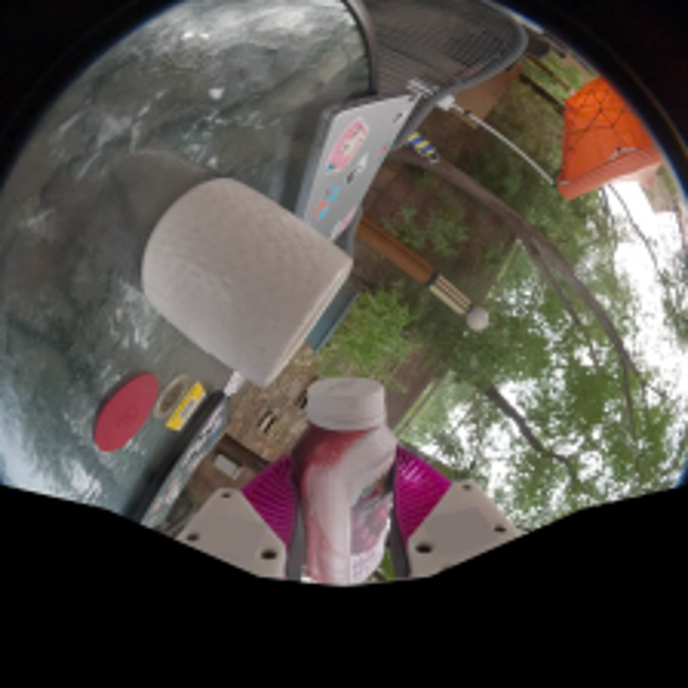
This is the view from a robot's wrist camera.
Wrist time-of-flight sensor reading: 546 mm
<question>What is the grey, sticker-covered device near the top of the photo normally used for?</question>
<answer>Computing tasks, as a laptop</answer>
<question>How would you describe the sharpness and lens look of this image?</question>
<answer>The image is rather soft and low in detail, with strong fisheye distortion.</answer>
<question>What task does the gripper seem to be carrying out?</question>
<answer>Holding or moving a bottle</answer>
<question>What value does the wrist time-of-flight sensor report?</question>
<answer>The wrist time-of-flight sensor reports 546 mm.</answer>
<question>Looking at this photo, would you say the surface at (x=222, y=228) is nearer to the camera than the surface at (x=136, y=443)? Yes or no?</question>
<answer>yes</answer>
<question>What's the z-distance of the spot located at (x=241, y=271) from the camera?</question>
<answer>Looks like 0.105 metres.</answer>
